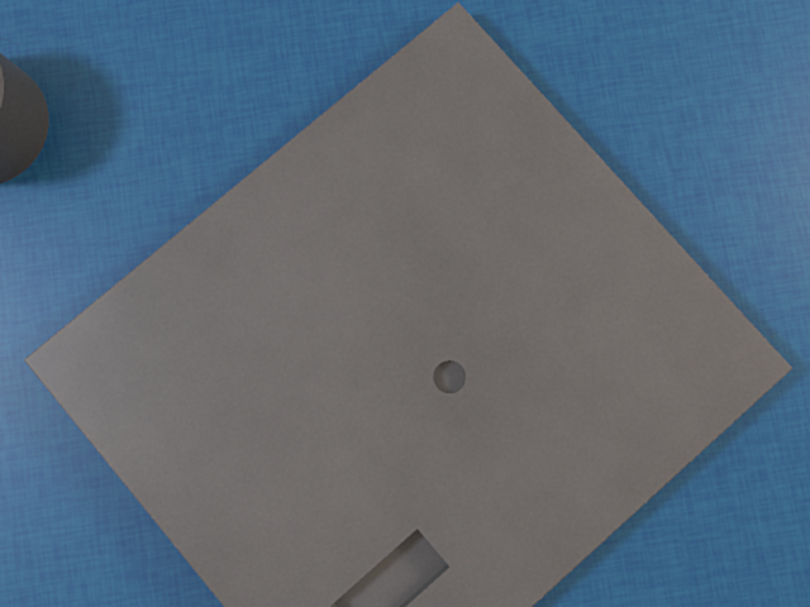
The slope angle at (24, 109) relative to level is 90 degrees.
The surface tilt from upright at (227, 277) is 90 degrees.
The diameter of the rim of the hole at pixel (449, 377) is 0.5 in.
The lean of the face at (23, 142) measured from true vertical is 0 degrees.
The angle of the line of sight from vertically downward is 6 degrees.
